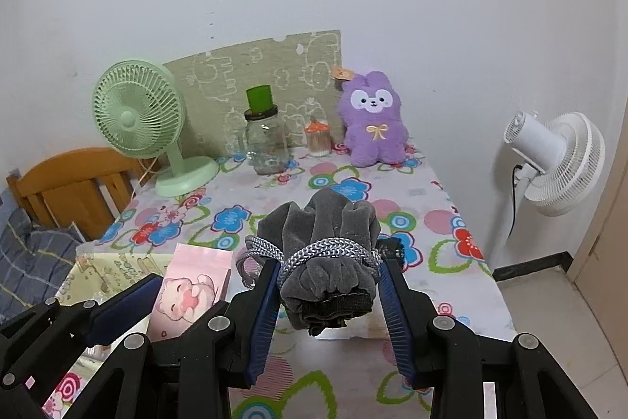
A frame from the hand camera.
> How far away does the purple plush bunny sit from the point where this was shot in mm? Return JSON.
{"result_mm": 594}
> Find the true width of the purple plush bunny. Answer in mm. Return JSON.
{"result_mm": 122}
> distance camera the flowered cloth located at (x=331, y=412)
Answer in mm. Return JSON.
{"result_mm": 218}
